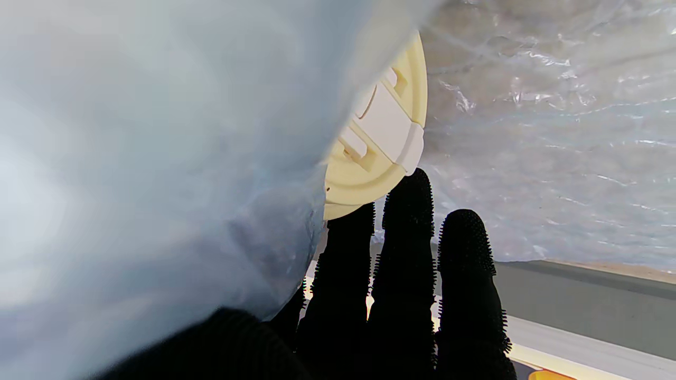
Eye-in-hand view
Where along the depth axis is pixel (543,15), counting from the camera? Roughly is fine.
The depth is 10 centimetres.
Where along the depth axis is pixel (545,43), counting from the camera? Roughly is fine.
The depth is 11 centimetres.
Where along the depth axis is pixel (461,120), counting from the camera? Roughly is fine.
The depth is 16 centimetres.
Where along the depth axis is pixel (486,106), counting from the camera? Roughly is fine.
The depth is 15 centimetres.
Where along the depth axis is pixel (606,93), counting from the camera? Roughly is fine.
The depth is 12 centimetres.
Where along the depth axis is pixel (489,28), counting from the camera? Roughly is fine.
The depth is 11 centimetres.
